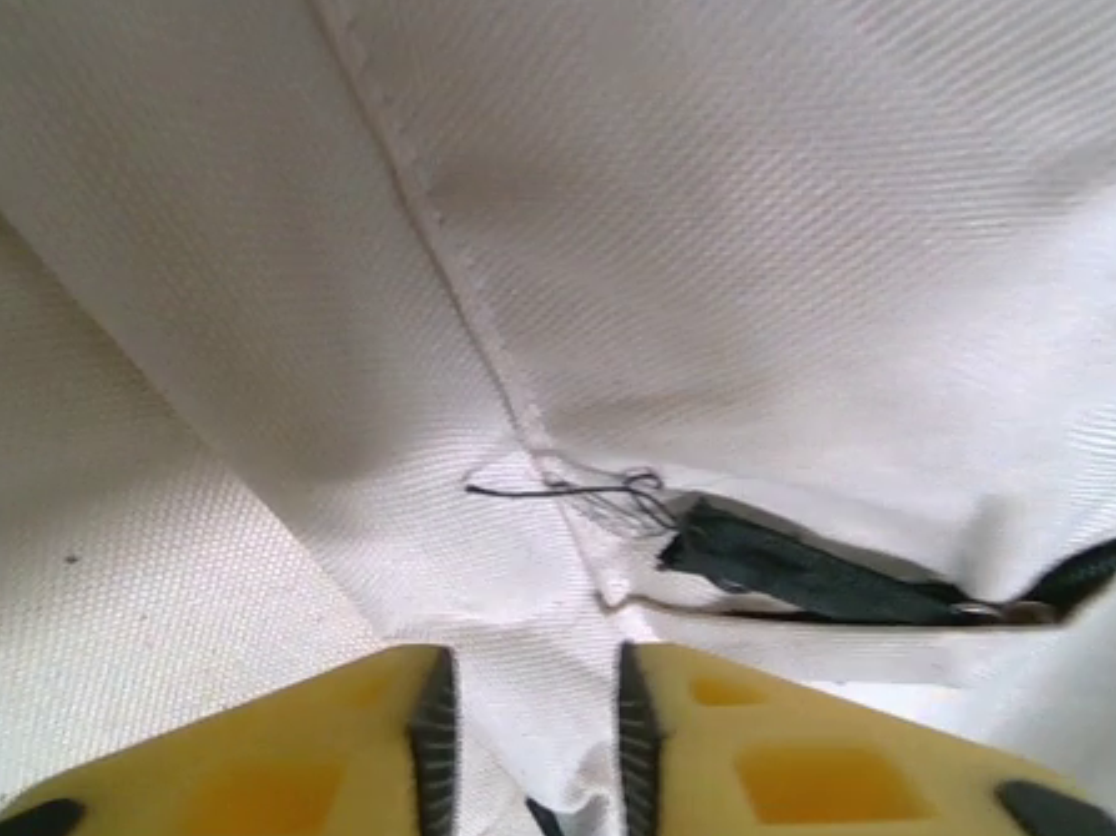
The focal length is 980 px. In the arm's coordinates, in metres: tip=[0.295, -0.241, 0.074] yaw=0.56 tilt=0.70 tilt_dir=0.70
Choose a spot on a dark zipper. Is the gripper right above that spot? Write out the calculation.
Dark zipper: at (747, 555)
Spot straight below the gripper: (367, 549)
Gap right in the picture: about 0.044 m
Gap up in the picture: about -0.009 m
Picture right, in the arm's axes = (cos(yaw), sin(yaw)) = (cos(0.56), sin(0.56)) = (0.847, 0.531)
Picture up, in the arm's axes = (-sin(yaw), cos(yaw)) = (-0.531, 0.847)
Move = gap right * picture right + gap up * picture up = 0.044 * (0.847, 0.531) + (-0.009) * (-0.531, 0.847) = (0.042, 0.016) m
New position = tip + move = (0.295, -0.241) + (0.042, 0.016) = (0.337, -0.225) m
Distance to move = sqrt(0.042^2 + 0.016^2) = 0.045 m
Lined up (within 0.02 m)? 0.045 >= 0.02, so no
